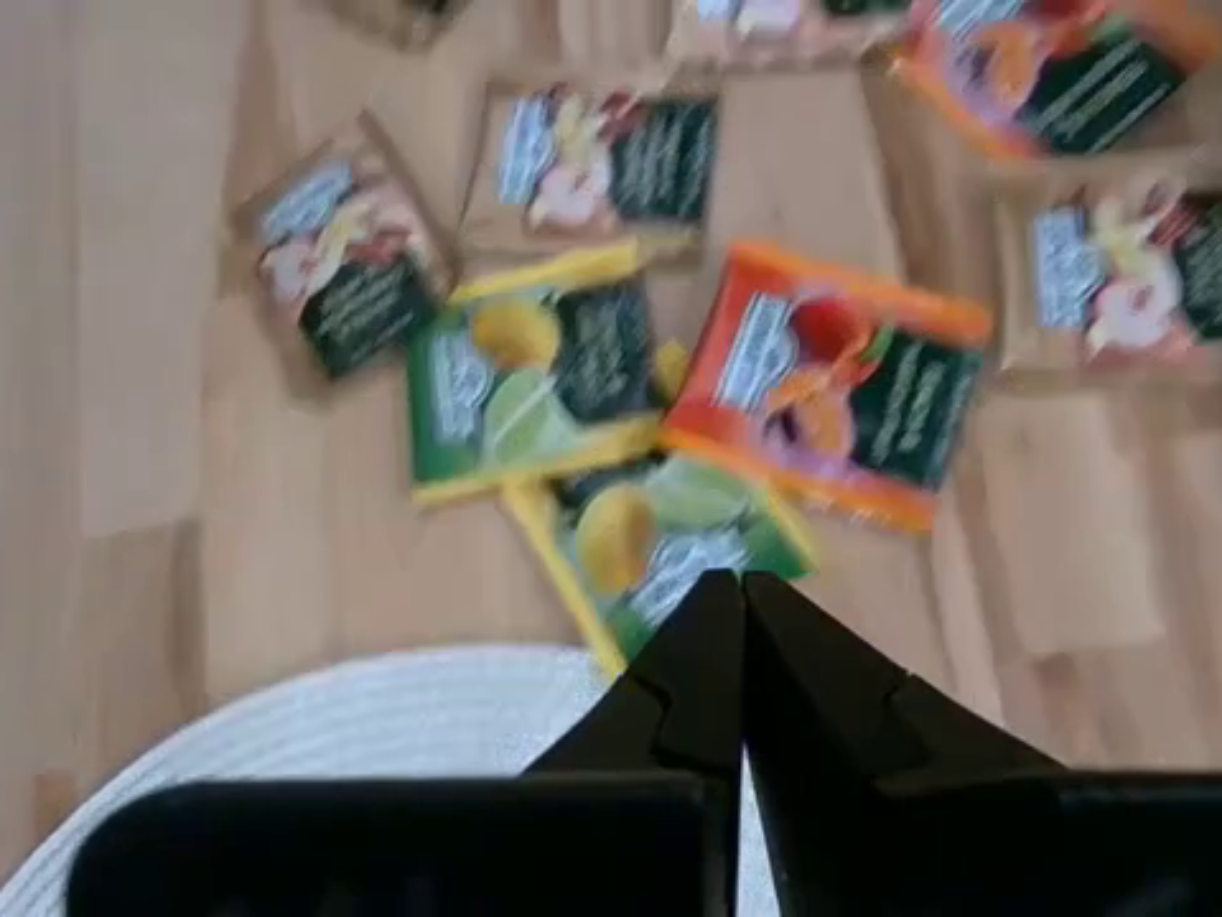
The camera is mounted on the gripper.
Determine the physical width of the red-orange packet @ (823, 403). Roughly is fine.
Approximately 7 cm.

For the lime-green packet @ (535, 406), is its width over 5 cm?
yes

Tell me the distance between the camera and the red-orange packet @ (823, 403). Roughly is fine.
I'd estimate 23 cm.

